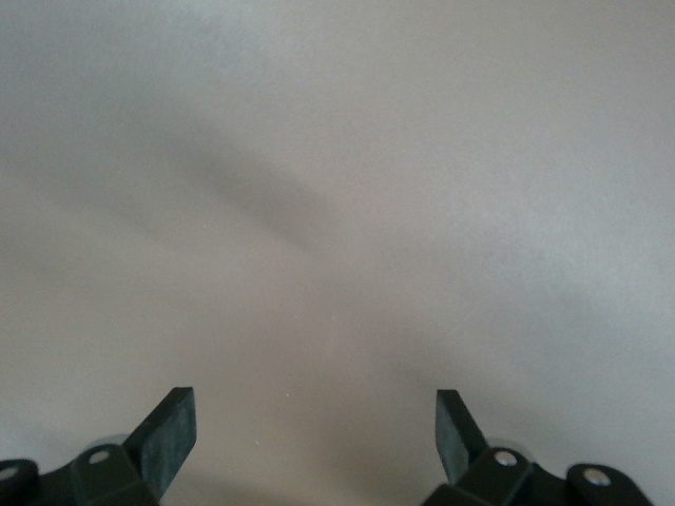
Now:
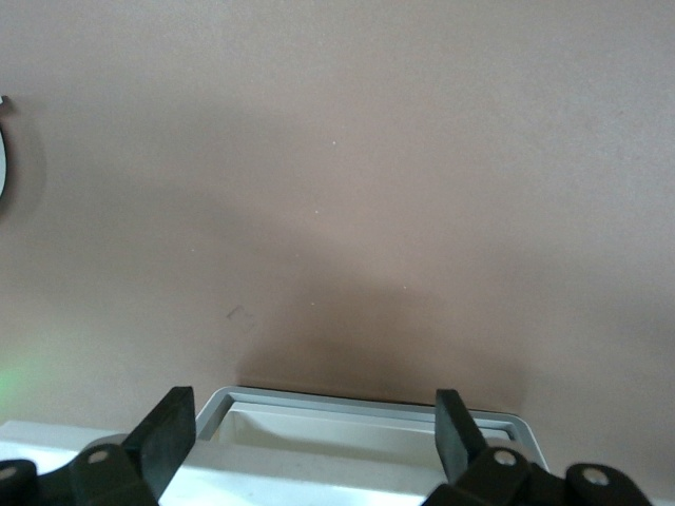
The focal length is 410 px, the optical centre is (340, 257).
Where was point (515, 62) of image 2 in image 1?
[452, 379]
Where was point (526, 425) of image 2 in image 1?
out of view
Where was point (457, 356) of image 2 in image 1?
out of view
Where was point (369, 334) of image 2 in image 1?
out of view
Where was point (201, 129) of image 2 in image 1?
[160, 348]
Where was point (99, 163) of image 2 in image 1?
[39, 345]
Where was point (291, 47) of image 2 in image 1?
[266, 312]
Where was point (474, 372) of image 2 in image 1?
out of view
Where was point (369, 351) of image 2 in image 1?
out of view
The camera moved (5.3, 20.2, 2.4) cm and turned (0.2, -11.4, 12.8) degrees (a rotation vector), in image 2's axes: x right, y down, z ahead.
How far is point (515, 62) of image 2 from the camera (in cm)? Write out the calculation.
In image 1: (452, 379)
Lens distortion: small
With the camera's turn undone = (452, 379) rotated by (-0.2, 11.4, -12.8) degrees = (573, 351)
Disparity in y = 351 - 62 = 289 px
Pixels from centre = 351 - 257 = 94 px
Depth = (focal length · move down - pixels from centre · move ahead) / disparity = (410 · 20.2 - 94 · 2.4) / 289 = (8282 - 225.6) / 289 = 8056.4 / 289 = 27.9 cm
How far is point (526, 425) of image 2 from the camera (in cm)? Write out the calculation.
In image 1: out of view, so can't triangulate
Depth ≈ 34.7 cm
